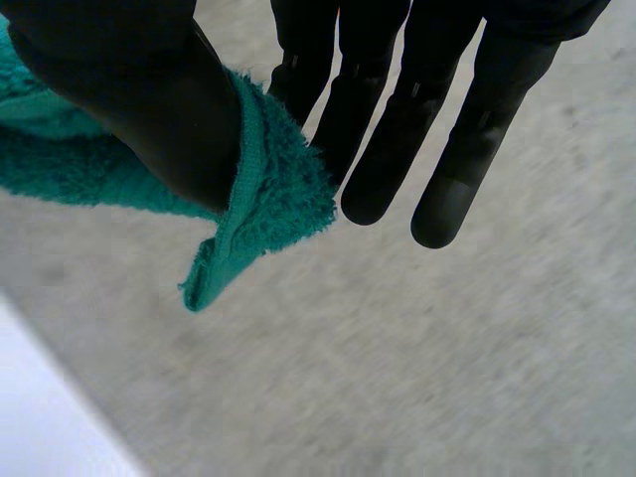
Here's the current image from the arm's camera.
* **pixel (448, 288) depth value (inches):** 23.4
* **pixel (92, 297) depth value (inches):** 21.4
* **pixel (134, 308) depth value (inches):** 21.7
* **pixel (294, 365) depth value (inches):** 22.5
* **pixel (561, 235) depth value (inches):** 24.2
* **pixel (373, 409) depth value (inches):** 22.9
